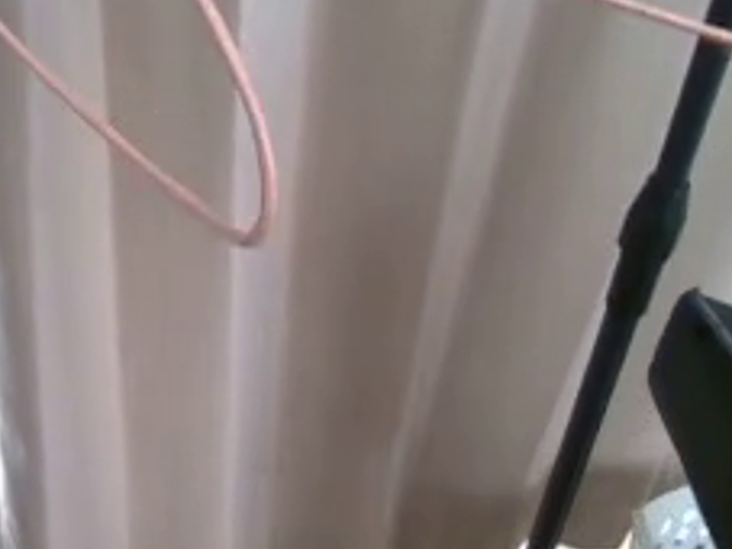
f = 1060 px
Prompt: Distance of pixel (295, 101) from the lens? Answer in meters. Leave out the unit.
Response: 0.865

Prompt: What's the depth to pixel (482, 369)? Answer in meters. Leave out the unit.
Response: 1.205

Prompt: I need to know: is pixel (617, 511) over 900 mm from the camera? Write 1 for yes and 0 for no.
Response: 1

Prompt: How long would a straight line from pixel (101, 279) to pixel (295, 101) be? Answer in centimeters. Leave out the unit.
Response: 21.9

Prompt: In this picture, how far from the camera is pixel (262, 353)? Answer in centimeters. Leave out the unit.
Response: 100.1

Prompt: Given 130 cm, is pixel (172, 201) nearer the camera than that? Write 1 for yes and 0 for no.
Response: 1

